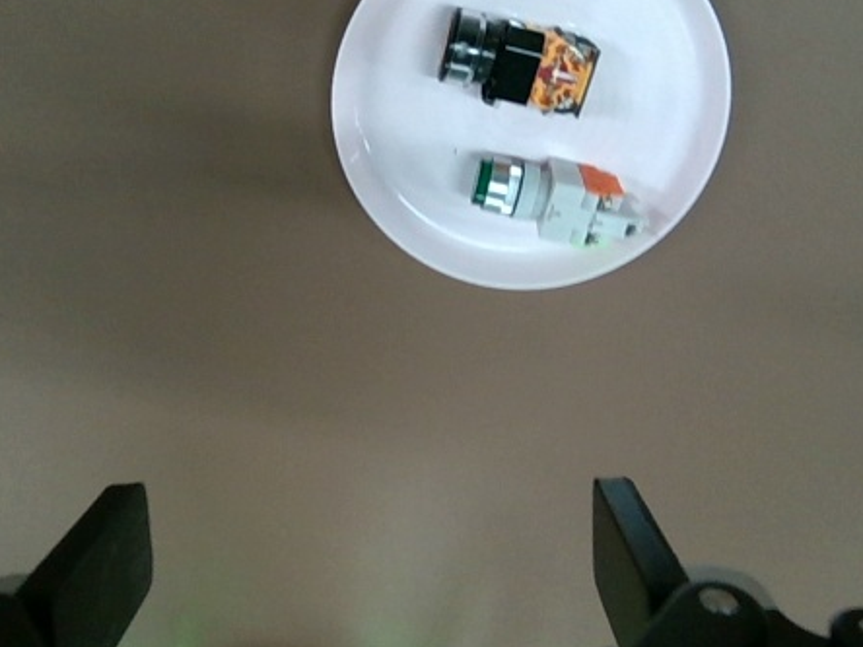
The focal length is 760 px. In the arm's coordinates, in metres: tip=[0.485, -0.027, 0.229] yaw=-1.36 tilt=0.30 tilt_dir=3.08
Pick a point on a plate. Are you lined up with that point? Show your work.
Plate: at (669, 24)
Spot straight below the gripper: (431, 157)
Error right in the picture ≈ 0.108 m
Error up in the picture ≈ 0.067 m
Picture right, in the arm's axes = (cos(yaw), sin(yaw)) = (cos(-1.36), sin(-1.36)) = (0.209, -0.978)
Picture up, in the arm's axes = (-sin(yaw), cos(yaw)) = (0.978, 0.209)
Move = error right × picture right + error up × picture up = 0.108 × (0.209, -0.978) + 0.067 × (0.978, 0.209) = (0.088, -0.092) m
Target = tip + move = (0.485, -0.027) + (0.088, -0.092) = (0.573, -0.119) m
Distance to move = √(0.088² + (-0.092)²) = 0.127 m
Lined up (within 0.02 m)? 0.127 ≥ 0.02, so no
